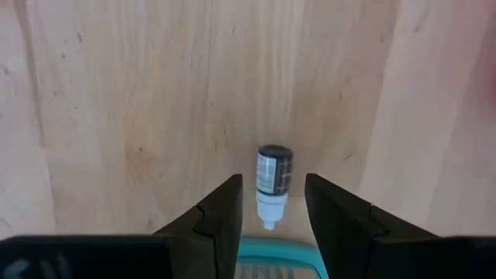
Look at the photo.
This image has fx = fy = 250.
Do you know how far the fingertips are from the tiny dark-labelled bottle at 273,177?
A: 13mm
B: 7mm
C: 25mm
C
